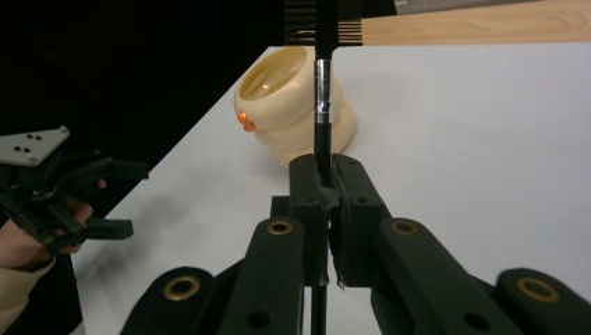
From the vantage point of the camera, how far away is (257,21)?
4.193ft

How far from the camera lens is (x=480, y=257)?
19.7 centimetres

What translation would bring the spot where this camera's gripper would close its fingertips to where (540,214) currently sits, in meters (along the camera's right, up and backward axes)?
(0.150, -0.024, -0.082)

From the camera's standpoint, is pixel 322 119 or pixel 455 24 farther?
pixel 455 24

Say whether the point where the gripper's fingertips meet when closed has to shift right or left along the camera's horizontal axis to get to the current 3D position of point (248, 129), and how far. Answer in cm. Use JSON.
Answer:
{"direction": "left", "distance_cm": 5.2}

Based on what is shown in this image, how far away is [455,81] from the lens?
30.1 cm

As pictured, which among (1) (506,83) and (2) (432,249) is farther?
(1) (506,83)

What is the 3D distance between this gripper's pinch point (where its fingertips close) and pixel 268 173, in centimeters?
25.0

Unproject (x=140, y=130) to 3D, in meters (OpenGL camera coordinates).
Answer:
(-0.588, 0.139, -1.146)

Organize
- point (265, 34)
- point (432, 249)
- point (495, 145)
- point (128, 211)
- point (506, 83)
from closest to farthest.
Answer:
point (432, 249) < point (495, 145) < point (506, 83) < point (128, 211) < point (265, 34)

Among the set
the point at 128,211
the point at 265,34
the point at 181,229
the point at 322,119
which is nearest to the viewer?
the point at 322,119

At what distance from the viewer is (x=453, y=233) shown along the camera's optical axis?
214 millimetres

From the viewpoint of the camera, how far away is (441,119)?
281mm

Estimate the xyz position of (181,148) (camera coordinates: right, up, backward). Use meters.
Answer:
(-0.190, 0.031, -0.509)

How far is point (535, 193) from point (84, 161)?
436mm

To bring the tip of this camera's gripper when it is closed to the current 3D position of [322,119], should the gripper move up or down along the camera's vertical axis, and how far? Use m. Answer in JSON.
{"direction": "up", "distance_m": 0.023}

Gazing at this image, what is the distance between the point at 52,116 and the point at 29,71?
0.464 ft

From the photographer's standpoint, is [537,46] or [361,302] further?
[537,46]

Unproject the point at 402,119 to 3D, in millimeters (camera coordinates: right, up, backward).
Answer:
(108, 48, -305)

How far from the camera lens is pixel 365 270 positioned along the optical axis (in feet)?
0.264

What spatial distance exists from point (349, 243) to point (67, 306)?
1286mm

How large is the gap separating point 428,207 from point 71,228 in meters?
0.321

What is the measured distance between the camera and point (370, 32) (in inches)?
18.49

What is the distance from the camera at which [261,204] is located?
332 millimetres

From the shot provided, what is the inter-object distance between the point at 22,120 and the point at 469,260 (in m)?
1.231

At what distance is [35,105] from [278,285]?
1.224m

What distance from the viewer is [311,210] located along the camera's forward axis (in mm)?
79
